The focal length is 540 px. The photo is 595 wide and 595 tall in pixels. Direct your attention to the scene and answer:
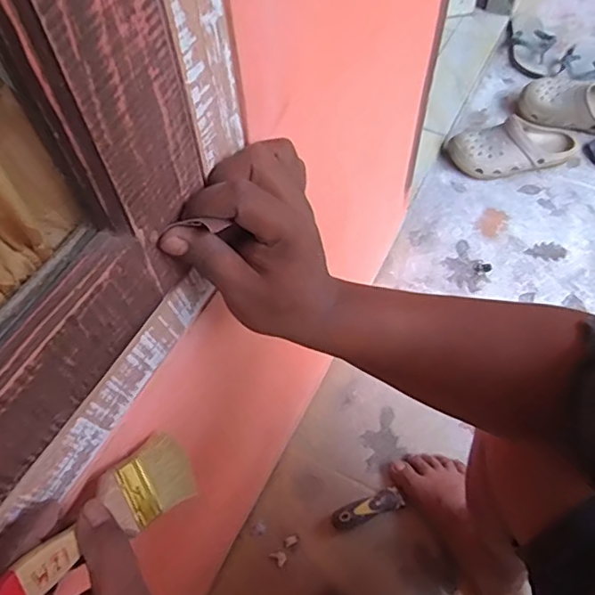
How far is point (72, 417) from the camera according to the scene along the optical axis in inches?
12.26

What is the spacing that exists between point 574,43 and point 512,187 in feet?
1.859

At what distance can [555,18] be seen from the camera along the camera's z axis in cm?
150.4

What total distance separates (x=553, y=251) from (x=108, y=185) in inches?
39.90

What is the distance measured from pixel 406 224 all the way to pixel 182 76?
2.969ft

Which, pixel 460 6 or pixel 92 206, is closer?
pixel 92 206

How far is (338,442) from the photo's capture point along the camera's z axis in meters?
0.901

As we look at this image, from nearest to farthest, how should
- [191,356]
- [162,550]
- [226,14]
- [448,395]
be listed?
[226,14] → [448,395] → [162,550] → [191,356]

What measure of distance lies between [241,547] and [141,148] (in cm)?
72.4

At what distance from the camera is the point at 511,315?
0.387m

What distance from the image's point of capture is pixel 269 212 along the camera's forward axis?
0.319 metres

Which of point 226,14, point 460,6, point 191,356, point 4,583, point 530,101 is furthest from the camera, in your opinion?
point 460,6

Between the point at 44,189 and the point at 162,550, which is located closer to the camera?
the point at 44,189

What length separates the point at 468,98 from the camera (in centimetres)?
135.3

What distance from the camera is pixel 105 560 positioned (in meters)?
0.289

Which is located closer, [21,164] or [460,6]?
[21,164]

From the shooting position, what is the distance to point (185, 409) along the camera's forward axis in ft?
2.803

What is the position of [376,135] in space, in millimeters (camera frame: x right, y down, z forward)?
(125, -257, 861)

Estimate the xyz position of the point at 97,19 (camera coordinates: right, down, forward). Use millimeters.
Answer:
(-79, -110, 214)

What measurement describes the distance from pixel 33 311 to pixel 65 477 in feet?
0.395

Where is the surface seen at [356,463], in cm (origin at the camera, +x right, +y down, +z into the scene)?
(9.7, 27.2, 88.5)

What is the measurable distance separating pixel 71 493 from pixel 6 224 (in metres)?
0.173

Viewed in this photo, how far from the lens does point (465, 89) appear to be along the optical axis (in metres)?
1.361
